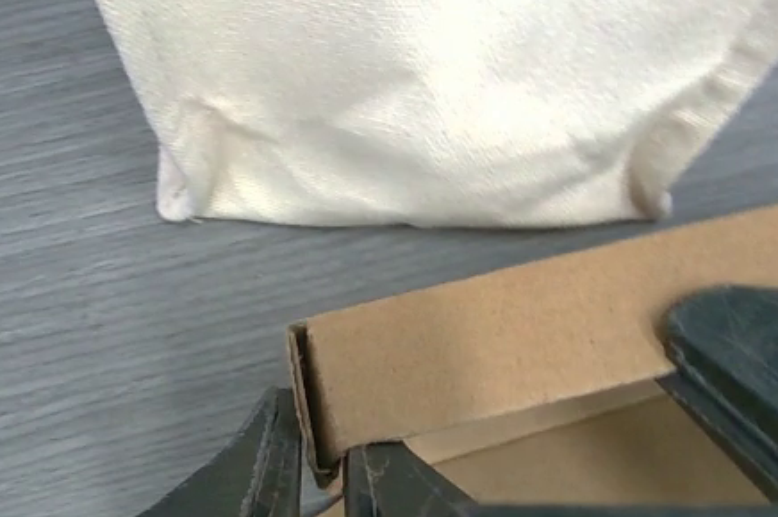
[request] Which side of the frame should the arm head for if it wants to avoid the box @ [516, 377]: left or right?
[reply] left
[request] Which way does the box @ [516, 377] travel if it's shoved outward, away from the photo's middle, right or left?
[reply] right
